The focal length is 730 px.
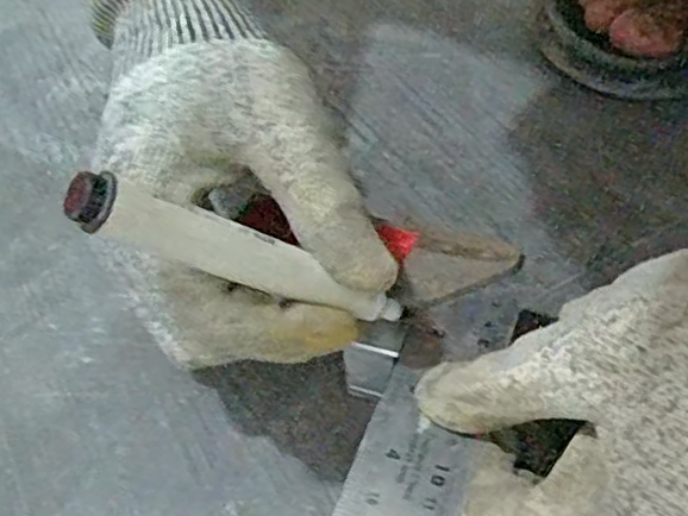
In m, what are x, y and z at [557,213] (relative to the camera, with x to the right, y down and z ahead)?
(0.103, -0.021, 0.352)

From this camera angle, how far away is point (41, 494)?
0.915ft

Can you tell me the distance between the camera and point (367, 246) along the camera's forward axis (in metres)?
0.229

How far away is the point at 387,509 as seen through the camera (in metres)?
0.222

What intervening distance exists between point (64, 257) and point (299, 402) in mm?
141

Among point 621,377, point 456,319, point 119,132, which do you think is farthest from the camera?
point 456,319

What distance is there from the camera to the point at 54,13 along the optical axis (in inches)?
19.58

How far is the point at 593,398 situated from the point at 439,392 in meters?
0.051

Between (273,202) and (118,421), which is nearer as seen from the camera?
(273,202)

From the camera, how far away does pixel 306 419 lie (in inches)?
11.47

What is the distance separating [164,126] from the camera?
225mm

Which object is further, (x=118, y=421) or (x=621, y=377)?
(x=118, y=421)

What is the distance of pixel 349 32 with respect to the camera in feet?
1.503

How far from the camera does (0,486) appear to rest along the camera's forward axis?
11.09 inches

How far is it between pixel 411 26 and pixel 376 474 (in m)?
0.315

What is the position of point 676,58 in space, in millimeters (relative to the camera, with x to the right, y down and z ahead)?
(177, -106, 390)

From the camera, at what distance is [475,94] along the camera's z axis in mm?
411

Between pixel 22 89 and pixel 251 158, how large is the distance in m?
0.270

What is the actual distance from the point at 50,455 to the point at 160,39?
16.6 centimetres

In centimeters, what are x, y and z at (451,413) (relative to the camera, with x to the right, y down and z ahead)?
(3.4, 4.9, 23.2)

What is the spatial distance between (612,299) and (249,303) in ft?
0.336

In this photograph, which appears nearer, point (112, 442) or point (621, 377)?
point (621, 377)

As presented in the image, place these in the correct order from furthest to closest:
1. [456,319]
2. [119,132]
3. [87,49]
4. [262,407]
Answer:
[87,49] → [262,407] → [456,319] → [119,132]
